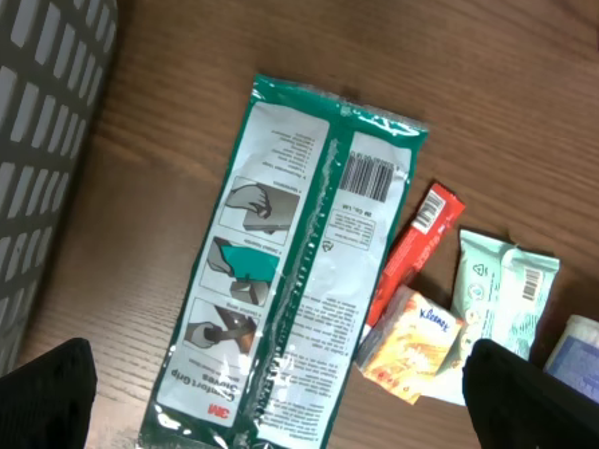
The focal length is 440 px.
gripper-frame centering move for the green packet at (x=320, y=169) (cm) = 3.2 right, then 4.6 down
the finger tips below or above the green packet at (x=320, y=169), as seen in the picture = below
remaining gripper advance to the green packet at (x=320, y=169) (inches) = 9.2
